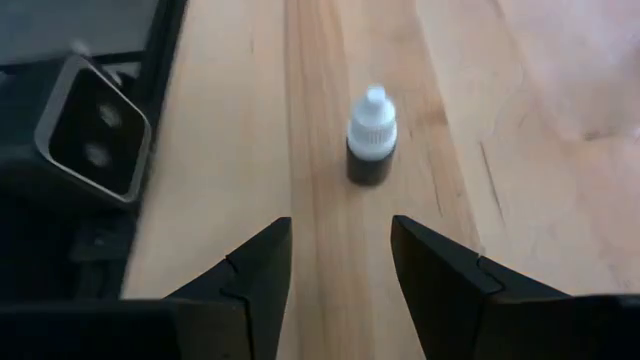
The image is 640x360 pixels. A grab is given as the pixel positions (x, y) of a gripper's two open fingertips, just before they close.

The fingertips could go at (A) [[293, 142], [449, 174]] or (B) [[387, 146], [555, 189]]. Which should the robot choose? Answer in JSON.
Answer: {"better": "A", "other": "finger_hits_object"}

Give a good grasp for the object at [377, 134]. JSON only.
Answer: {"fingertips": [[294, 171], [446, 140]]}

